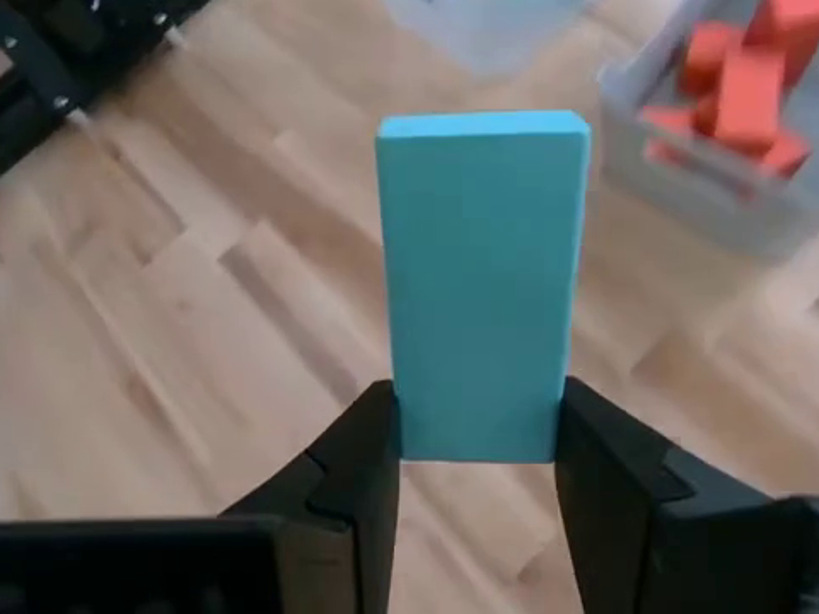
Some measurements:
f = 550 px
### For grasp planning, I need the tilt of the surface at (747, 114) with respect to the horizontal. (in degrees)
around 2°

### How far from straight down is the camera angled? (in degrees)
around 24°

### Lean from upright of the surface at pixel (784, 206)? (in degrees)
around 7°

